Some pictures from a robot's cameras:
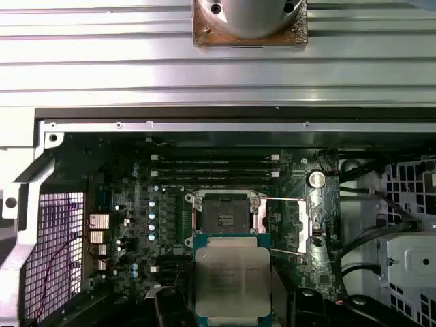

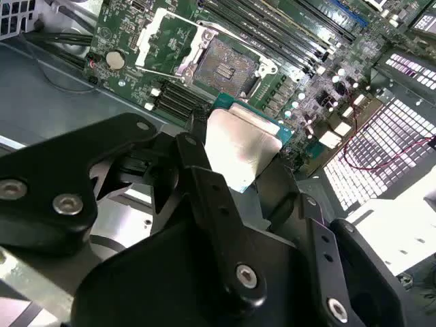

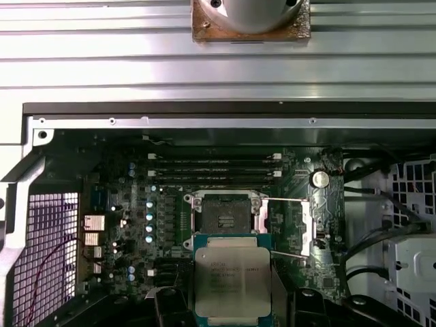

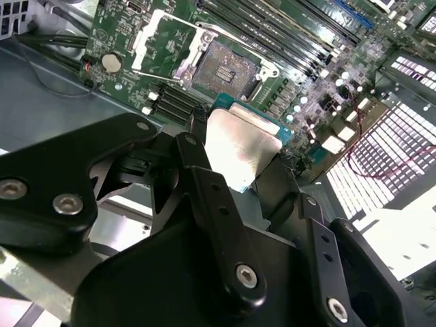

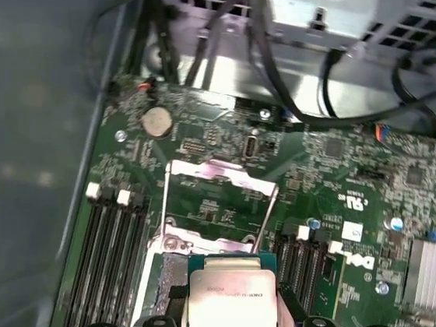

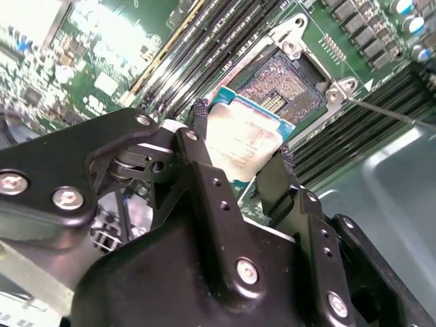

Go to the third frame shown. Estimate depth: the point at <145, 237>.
325 mm
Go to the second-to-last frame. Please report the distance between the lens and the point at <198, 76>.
236 mm
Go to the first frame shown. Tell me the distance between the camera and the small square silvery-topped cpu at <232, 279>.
151 mm
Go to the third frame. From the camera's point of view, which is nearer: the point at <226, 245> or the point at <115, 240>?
the point at <226, 245>
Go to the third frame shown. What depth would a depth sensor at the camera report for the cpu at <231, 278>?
151 mm
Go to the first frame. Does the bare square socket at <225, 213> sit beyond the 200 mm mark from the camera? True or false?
true
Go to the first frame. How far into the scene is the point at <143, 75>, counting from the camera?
374 mm
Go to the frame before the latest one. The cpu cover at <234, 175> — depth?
211 mm
